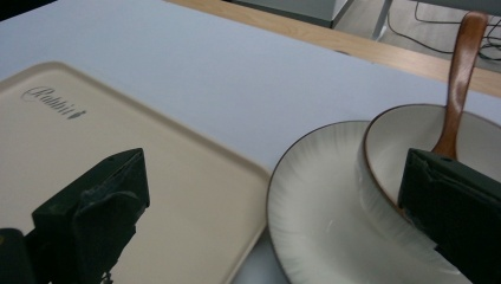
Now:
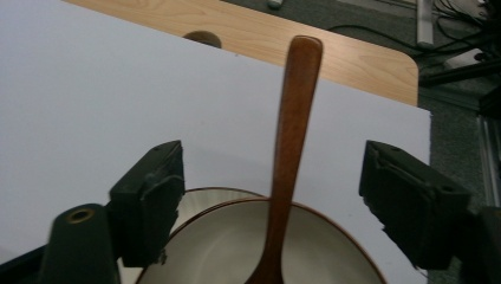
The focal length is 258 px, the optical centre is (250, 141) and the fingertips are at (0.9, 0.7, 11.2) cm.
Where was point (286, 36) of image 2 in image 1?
[398, 56]
